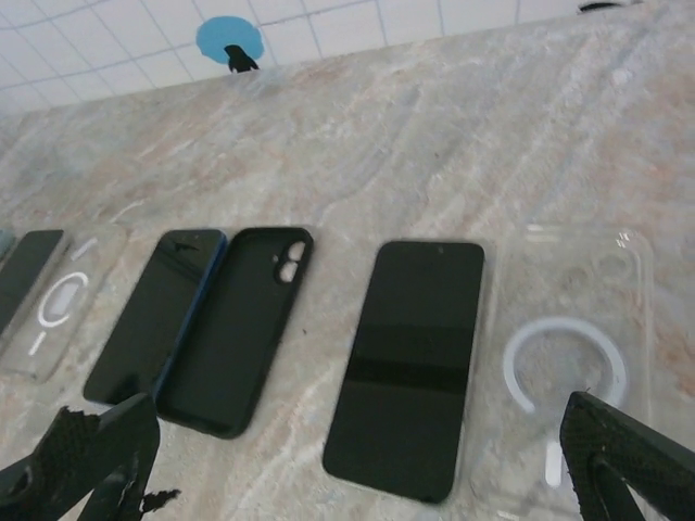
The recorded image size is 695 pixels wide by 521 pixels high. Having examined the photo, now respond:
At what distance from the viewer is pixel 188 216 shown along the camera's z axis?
38.6cm

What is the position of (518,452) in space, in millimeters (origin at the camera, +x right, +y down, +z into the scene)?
(79, 91, 201)

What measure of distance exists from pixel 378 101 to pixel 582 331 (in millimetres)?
263

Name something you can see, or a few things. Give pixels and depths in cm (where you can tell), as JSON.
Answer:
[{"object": "clear case", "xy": [570, 359]}, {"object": "blue dolphin sticker", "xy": [230, 41], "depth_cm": 49.6}, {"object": "black case", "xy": [234, 327], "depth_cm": 29.3}]

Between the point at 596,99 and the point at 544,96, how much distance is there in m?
0.036

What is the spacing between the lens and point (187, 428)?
0.267 metres

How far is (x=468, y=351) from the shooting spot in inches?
8.84

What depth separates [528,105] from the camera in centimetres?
32.0

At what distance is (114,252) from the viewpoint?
1.289 feet

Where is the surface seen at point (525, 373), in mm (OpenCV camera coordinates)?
(89, 58, 218)

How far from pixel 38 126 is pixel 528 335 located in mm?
738

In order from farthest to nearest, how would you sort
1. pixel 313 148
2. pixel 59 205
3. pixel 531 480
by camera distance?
pixel 59 205 → pixel 313 148 → pixel 531 480

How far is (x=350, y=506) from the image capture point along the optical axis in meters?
0.212

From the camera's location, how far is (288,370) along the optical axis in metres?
0.265

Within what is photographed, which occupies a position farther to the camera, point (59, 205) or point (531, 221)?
point (59, 205)

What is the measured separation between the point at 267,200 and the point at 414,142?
13.0 cm

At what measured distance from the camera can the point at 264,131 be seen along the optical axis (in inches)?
16.52

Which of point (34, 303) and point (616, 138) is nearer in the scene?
point (616, 138)
